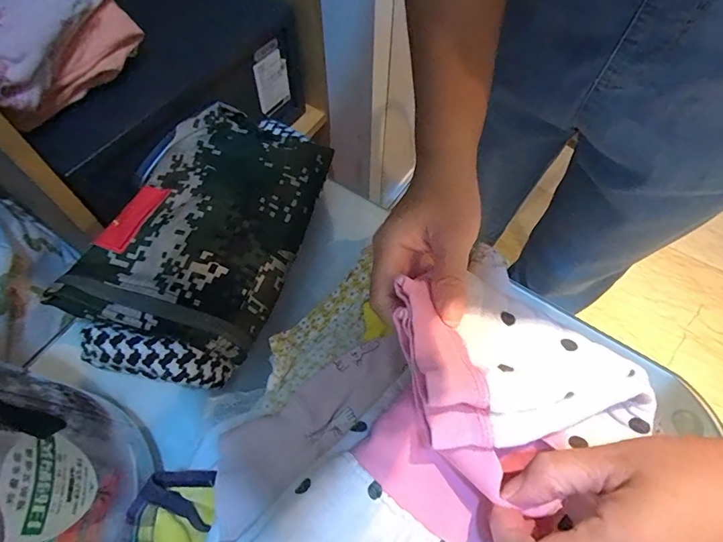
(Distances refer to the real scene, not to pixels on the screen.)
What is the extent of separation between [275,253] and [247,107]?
43.6cm

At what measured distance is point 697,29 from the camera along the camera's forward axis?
0.962 feet

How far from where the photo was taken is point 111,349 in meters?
0.344

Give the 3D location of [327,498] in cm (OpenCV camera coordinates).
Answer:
(-1.7, 11.6, 21.5)

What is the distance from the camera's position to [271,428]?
0.304 metres

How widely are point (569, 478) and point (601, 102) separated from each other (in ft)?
1.098

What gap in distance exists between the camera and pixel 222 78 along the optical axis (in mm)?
645

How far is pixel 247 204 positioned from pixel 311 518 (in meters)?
0.268

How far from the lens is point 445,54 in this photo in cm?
28.8

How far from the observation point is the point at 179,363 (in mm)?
341

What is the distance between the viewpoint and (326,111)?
81.9 cm

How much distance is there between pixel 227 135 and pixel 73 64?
9.38 inches

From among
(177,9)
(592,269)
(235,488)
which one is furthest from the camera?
(177,9)

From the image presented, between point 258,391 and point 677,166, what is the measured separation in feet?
1.380

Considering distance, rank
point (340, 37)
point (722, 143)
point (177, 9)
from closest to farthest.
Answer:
point (722, 143) → point (177, 9) → point (340, 37)

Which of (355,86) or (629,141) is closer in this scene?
(629,141)

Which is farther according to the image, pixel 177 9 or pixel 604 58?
pixel 177 9

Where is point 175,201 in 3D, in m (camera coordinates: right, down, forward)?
(-0.176, -0.066, 0.399)

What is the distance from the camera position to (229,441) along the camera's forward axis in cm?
30.0

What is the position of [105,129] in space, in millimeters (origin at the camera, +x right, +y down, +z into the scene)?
(-323, -178, 533)

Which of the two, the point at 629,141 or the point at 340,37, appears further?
the point at 340,37

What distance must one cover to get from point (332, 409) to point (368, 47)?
57.6 centimetres

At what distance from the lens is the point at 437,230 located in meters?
0.264
